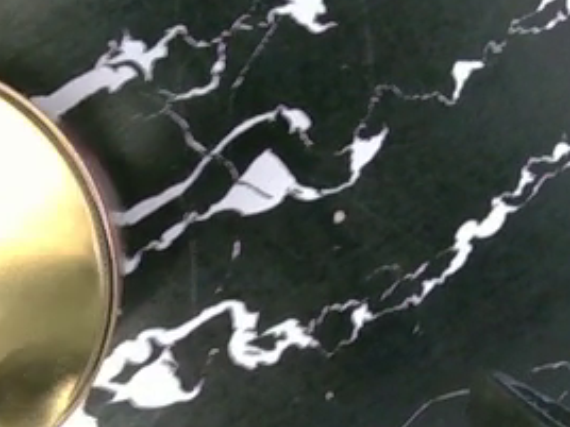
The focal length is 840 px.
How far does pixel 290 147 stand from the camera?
0.227 meters

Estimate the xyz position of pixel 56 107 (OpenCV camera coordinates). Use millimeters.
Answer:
(-60, -28, 218)

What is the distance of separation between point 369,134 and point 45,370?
0.115 m

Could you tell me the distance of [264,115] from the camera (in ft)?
0.739

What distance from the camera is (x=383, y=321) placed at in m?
0.233

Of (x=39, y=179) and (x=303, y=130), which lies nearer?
(x=39, y=179)

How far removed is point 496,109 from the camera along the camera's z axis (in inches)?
9.19

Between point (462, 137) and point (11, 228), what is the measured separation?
0.131 metres

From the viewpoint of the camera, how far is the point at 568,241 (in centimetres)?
23.9

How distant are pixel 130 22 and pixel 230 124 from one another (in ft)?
0.121

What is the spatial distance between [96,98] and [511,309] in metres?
0.128

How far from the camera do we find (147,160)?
0.728 feet

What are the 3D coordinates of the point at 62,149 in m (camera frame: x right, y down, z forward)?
(-0.041, -0.012, 0.152)

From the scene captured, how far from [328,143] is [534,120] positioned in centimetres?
5.8

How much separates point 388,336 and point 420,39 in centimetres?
8.1

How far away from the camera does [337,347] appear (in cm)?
23.2

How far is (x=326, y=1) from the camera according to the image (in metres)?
0.226

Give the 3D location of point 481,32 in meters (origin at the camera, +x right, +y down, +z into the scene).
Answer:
(0.052, -0.048, 0.232)

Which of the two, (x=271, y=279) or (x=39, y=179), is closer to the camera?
(x=39, y=179)

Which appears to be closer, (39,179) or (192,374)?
(39,179)

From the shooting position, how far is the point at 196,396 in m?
0.228
